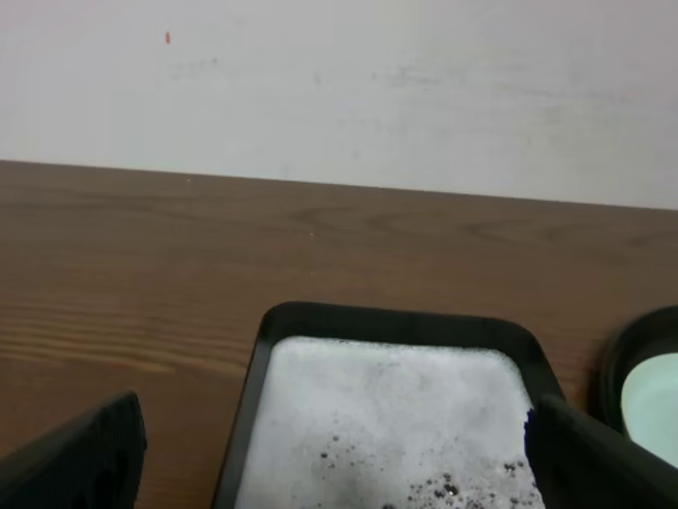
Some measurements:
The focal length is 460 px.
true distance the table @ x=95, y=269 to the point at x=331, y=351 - 0.230 meters
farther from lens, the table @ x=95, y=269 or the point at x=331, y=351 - the table @ x=95, y=269
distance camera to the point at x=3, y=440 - 0.255 meters
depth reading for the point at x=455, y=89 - 0.536 meters
